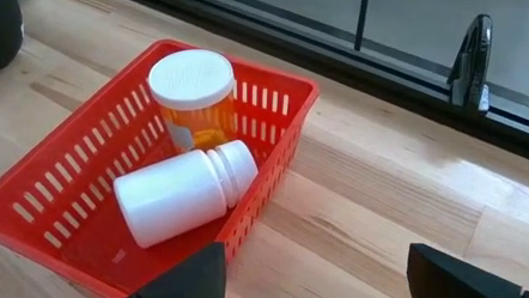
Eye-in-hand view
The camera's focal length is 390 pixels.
Input: With respect to the gripper, is the red basket at (53, 188) located on the left or on the right?
Output: left
Input: What's the approach-axis offset to the red basket at (53, 188) from the fingertips in cm?
Output: 9.1
